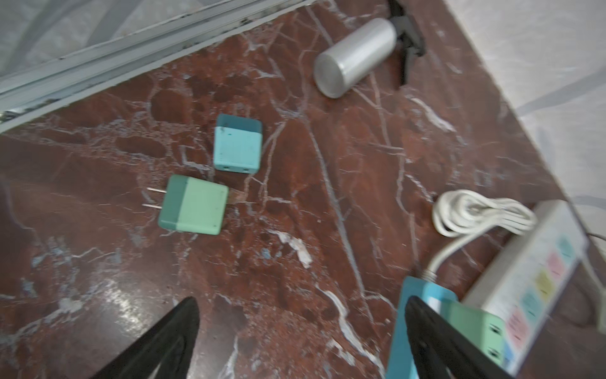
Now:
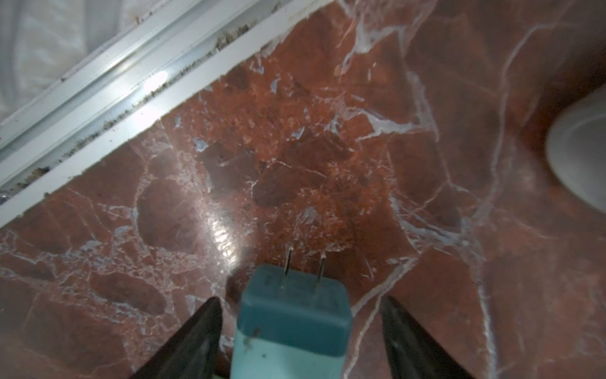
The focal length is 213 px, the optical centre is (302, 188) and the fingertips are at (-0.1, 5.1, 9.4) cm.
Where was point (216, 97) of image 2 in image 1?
[193, 58]
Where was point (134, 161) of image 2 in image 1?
[149, 81]
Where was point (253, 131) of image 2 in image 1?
[211, 72]
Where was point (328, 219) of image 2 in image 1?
[248, 107]
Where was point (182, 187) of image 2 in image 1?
[176, 93]
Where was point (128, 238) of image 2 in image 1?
[143, 117]
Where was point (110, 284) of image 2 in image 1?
[129, 143]
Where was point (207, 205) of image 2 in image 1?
[190, 101]
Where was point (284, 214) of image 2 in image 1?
[228, 105]
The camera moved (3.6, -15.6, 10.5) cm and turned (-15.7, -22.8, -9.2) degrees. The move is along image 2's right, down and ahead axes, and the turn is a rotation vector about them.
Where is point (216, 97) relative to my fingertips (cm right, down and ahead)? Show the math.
In image 1: (193, 58)
Lens distortion: small, but non-square pixels can throw off triangulation
Depth by eye ≈ 9.3 cm
Right of the camera ≈ -3.7 cm
Down from the camera ≈ -3.7 cm
Offset = (right, down, depth) - fingertips = (-3.7, -3.7, 9.3) - (-0.1, 5.1, 9.4) = (-3.6, -8.8, -0.1) cm
Between the fingers? no
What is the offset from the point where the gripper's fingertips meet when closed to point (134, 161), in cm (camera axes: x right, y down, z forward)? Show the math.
In image 1: (149, 81)
Lens distortion: small, but non-square pixels can throw off triangulation
Depth by eye ≈ 9.8 cm
Right of the camera = (x - centre x) × depth / focal length = (134 - 302) × 9.8 / 213 = -7.7 cm
Down from the camera = (y - centre y) × depth / focal length = (161 - 188) × 9.8 / 213 = -1.2 cm
Offset = (right, down, depth) - fingertips = (-7.7, -1.2, 9.8) - (-0.1, 5.1, 9.4) = (-7.6, -6.3, 0.4) cm
Between the fingers? no
